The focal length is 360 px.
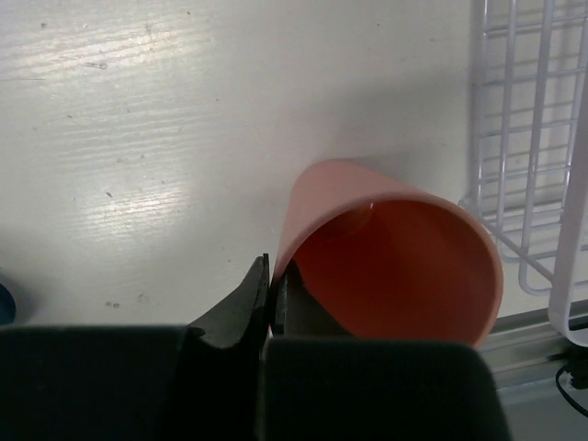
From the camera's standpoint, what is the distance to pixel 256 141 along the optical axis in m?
0.23

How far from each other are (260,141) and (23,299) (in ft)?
0.66

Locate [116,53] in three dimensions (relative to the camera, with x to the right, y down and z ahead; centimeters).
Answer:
(-10.2, -9.8, 20.5)

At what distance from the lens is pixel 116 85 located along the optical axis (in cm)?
21.1

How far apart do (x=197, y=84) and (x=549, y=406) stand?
43.4 centimetres

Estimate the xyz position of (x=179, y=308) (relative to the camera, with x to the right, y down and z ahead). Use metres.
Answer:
(-0.085, 0.064, 0.269)

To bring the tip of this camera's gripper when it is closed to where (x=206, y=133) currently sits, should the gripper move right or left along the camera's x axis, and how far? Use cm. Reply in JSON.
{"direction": "left", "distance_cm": 4.9}

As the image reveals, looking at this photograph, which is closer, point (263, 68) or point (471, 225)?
point (471, 225)

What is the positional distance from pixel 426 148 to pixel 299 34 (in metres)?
0.11

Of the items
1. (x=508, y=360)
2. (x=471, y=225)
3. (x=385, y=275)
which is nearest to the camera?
(x=471, y=225)

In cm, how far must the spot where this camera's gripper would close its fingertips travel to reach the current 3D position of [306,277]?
5.7

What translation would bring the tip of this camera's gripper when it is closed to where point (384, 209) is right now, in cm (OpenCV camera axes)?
(6.4, -2.6, 7.7)

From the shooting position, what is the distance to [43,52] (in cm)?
20.1

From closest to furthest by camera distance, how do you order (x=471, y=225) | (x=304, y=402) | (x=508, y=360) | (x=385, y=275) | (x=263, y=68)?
(x=304, y=402)
(x=471, y=225)
(x=385, y=275)
(x=263, y=68)
(x=508, y=360)

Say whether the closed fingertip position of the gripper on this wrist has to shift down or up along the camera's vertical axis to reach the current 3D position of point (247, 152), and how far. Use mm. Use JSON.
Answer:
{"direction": "up", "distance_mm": 64}

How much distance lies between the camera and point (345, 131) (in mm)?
237

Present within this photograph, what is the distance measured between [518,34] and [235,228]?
0.735 feet

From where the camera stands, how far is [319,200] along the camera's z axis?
0.14 metres

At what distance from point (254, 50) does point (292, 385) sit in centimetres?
21.8

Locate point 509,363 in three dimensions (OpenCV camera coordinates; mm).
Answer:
(198, 128, 325)

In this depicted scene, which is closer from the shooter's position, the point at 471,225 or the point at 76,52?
the point at 471,225

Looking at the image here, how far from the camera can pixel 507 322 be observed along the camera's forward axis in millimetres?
311

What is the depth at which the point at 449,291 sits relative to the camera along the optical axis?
156 millimetres

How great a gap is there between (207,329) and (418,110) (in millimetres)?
214

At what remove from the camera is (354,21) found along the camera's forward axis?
0.702 ft

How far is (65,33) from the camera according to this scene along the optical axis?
19.9cm

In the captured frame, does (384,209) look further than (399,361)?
Yes
